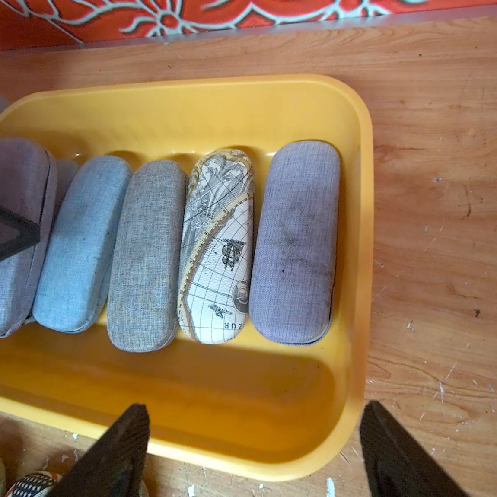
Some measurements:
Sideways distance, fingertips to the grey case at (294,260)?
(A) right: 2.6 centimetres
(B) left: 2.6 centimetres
A
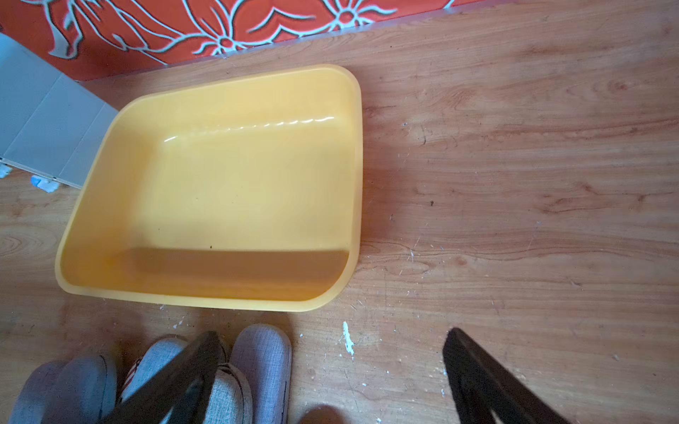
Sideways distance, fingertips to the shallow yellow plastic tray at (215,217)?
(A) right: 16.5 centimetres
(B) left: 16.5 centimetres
B
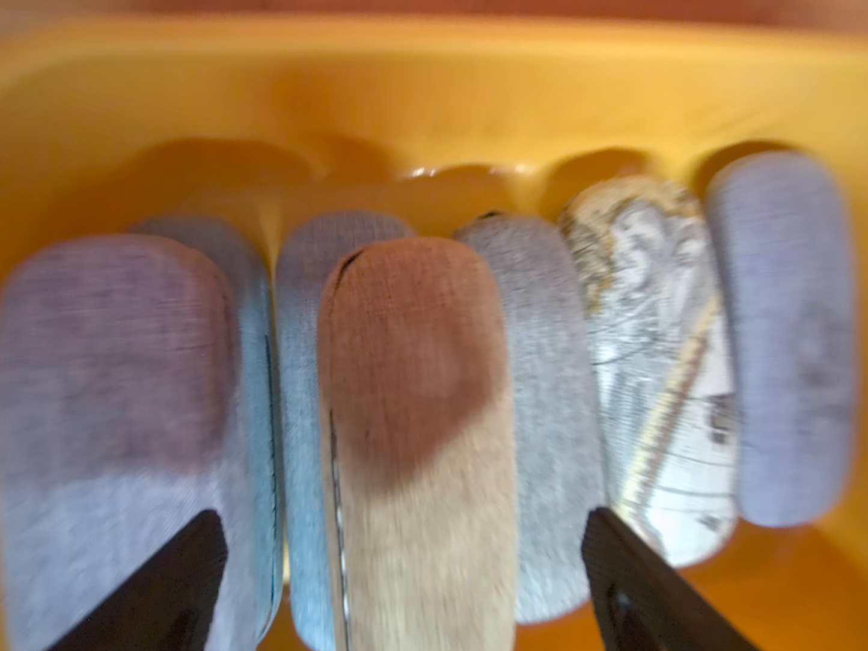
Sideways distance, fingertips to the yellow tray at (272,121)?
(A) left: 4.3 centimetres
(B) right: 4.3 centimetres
A
